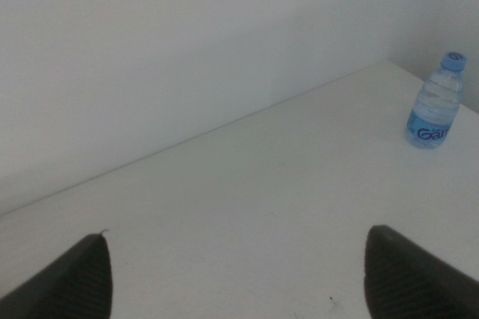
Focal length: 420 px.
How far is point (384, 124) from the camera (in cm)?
75.4
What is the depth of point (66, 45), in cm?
52.8
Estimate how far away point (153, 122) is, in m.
0.677
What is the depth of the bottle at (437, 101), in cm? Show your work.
True size: about 16.3 cm
Edges: (420, 148), (457, 52)
Size in the image = sqrt((457 - 420)^2 + (148 - 52)^2) = 103 px
Distance from the camera = focal length * true size / size in the image = 420 * 16.3 / 103 = 66.5 cm
